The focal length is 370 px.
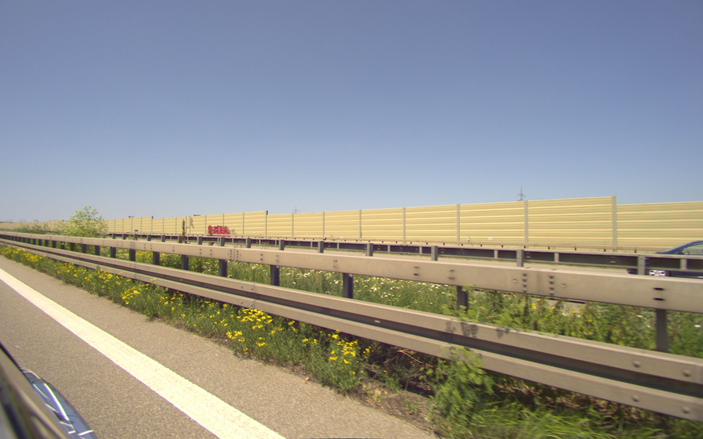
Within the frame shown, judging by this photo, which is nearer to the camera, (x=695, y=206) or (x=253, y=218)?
(x=695, y=206)

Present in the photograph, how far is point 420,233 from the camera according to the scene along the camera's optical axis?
101 feet

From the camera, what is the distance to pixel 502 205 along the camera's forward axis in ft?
87.1

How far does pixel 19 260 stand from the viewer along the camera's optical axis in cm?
1363

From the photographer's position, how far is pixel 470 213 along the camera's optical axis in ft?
92.5

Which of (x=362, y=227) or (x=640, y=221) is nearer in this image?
(x=640, y=221)

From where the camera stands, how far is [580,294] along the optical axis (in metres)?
2.41

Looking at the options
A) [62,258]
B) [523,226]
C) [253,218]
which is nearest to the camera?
[62,258]

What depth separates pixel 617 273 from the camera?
230 cm

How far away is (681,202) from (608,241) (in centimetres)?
397

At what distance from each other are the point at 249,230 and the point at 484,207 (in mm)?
30421

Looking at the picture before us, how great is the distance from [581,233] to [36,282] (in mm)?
26964

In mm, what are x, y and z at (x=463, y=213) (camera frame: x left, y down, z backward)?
(-9158, -367, -28563)

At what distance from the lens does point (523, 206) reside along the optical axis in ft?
84.2

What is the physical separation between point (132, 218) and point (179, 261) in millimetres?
76594

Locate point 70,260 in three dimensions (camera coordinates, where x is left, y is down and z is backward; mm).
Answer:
(7753, 1148, -10272)

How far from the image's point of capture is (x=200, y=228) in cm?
5575

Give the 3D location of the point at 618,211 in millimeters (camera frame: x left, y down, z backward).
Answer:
(-16477, -389, -22063)

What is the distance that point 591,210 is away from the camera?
2301 centimetres

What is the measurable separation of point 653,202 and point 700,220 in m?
2.19

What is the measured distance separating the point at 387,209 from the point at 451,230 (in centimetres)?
646

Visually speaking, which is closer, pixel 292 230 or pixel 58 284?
pixel 58 284

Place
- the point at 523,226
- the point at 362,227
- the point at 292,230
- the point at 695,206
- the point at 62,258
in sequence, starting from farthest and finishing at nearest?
1. the point at 292,230
2. the point at 362,227
3. the point at 523,226
4. the point at 695,206
5. the point at 62,258
